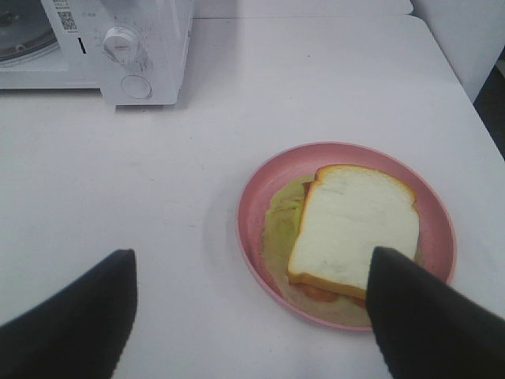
lateral gap from the jaws to the sandwich at column 355, row 226: right 10 centimetres
fingertip-to-plate at column 260, row 189 distance: 31 centimetres
forward TCP travel left to the sandwich at column 355, row 226: 21 centimetres
